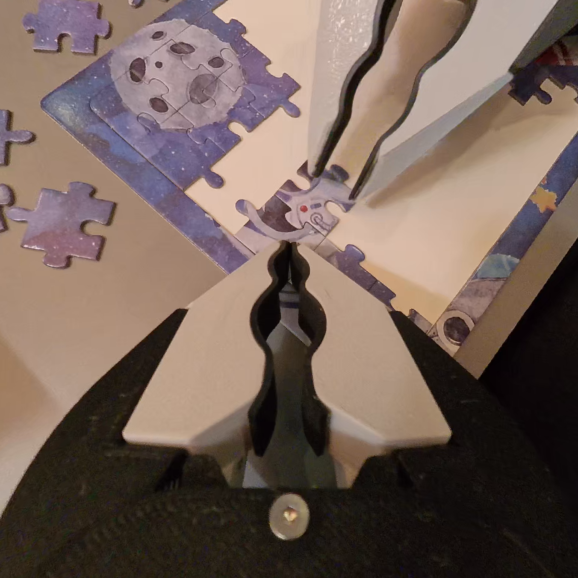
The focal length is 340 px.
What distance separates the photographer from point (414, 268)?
0.160m

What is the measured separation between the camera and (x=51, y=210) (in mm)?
147

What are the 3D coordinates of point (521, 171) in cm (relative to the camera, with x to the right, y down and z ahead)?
(12.3, -6.2, 17.6)

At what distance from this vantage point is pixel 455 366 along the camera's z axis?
0.260 ft

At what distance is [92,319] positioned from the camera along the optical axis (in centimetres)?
14.1

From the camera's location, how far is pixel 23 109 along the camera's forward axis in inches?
6.19

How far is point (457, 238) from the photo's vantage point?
0.540 feet

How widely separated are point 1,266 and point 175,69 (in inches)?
4.68

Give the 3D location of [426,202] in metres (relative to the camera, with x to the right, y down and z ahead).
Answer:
(0.069, -0.043, 0.167)

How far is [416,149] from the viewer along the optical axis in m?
0.124

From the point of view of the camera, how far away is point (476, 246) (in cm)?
16.5

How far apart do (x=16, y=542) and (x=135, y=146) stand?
0.150 m

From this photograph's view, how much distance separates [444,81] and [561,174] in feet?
0.384

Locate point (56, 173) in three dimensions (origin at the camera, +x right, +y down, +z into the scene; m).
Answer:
(-0.101, -0.052, 0.153)

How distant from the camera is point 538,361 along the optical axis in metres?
0.158
